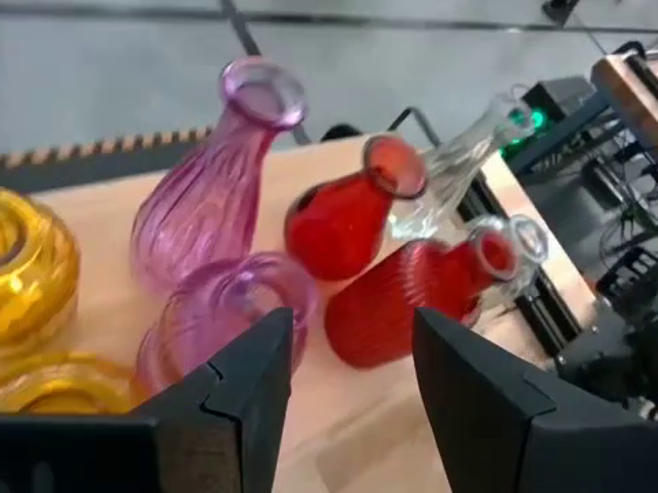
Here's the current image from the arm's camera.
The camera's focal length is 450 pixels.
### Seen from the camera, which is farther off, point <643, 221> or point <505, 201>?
Probably point <643, 221>.

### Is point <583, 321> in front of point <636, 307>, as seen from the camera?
no

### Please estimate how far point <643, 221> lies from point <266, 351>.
Straight line: 2921 millimetres.

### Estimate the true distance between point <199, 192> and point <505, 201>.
626 millimetres or so.

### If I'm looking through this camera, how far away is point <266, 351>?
79 millimetres, roughly.

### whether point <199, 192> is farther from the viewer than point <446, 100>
no

